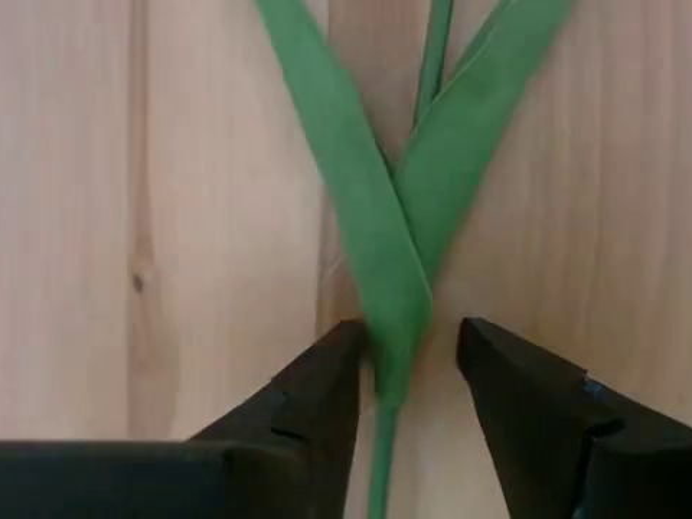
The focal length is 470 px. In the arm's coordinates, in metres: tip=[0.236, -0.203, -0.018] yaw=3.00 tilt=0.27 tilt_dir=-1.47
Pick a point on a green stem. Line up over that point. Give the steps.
Green stem: at (387, 411)
Spot straight below the gripper: (410, 345)
Error right in the image ~ -0.006 m
Error up in the image ~ -0.014 m
Image right, in the arm's axes = (cos(yaw), sin(yaw)) = (cos(3.00), sin(3.00)) = (-0.990, 0.141)
Image up, in the arm's axes = (-sin(yaw), cos(yaw)) = (-0.141, -0.990)
Move = error right * image right + error up * image up = -0.006 * (-0.990, 0.141) + (-0.014) * (-0.141, -0.990) = (0.008, 0.013) m
New position = tip + move = (0.236, -0.203) + (0.008, 0.013) = (0.244, -0.190) m
Distance to move = sqrt(0.008**2 + 0.013**2) = 0.015 m
Lined up before the move (within 0.02 m)? 0.015 < 0.02, so yes
